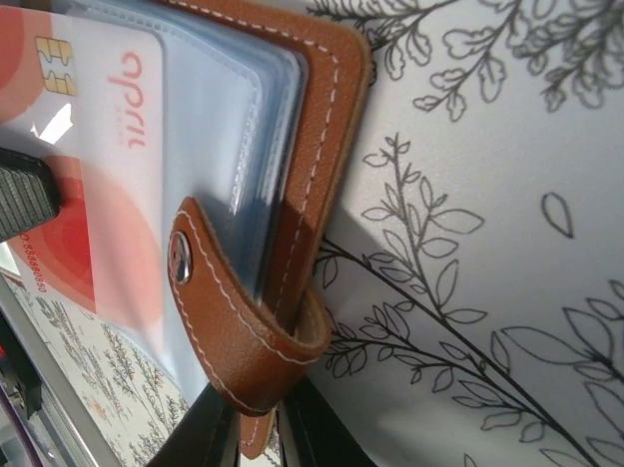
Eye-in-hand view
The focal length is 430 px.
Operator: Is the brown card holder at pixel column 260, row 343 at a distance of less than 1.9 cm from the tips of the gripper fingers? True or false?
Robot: False
